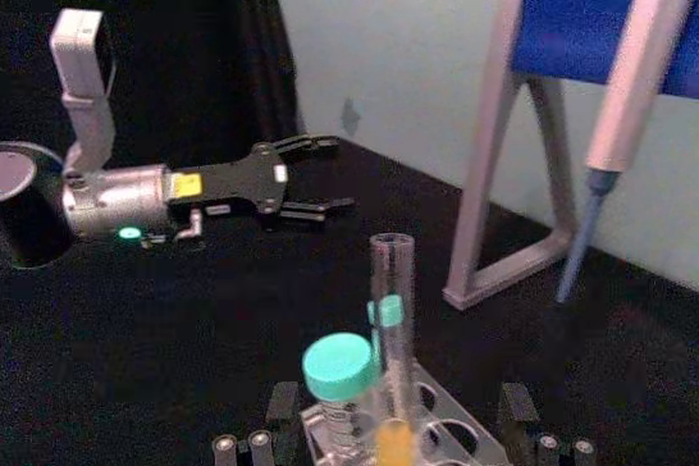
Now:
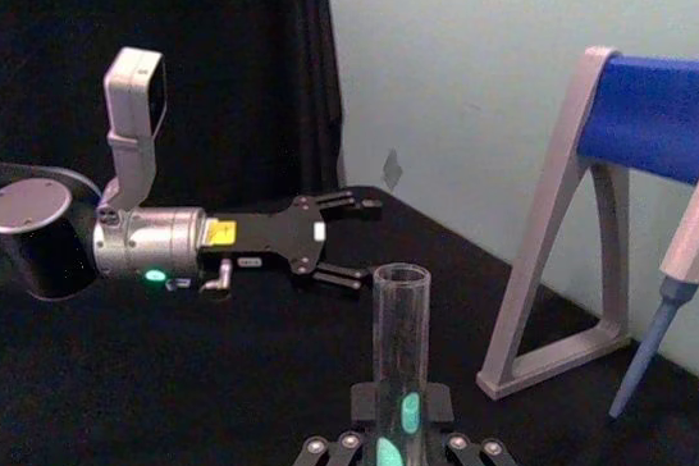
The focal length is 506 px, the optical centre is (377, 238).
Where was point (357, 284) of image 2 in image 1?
[322, 217]
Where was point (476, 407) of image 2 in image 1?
[445, 321]
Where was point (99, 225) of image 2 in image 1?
[67, 190]
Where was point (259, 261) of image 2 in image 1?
[227, 208]
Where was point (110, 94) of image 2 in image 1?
[58, 55]
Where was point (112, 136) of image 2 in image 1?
[66, 98]
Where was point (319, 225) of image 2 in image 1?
[280, 168]
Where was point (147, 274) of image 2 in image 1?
[122, 232]
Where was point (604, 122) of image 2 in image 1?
[531, 37]
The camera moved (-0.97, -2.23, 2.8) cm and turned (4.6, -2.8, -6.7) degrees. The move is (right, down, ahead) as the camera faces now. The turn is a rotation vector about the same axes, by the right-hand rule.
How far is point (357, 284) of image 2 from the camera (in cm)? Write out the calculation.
Same point in image 1: (322, 217)
Lens distortion: small
With the camera's turn undone = (322, 217) rotated by (-4.6, 2.8, 6.7) degrees = (347, 253)
Parallax in y = 253 - 284 = -31 px
Pixels from centre = 253 - 238 = 15 px
Depth = (focal length * move down - pixels from centre * move ahead) / parallax = (506 * (-2.23) - 15 * 2.8) / (-31) = (-1128.38 - 42) / (-31) = -1170.38 / (-31) = 37.8 cm
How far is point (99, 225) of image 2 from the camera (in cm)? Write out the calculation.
Same point in image 1: (67, 190)
Lens distortion: small
With the camera's turn undone = (67, 190) rotated by (-4.6, 2.8, 6.7) degrees = (107, 198)
Parallax in y = 198 - 225 = -27 px
Pixels from centre = 198 - 238 = -40 px
Depth = (focal length * move down - pixels from centre * move ahead) / parallax = (506 * (-2.23) - (-40) * 2.8) / (-27) = (-1128.38 - (-112)) / (-27) = -1016.38 / (-27) = 37.6 cm
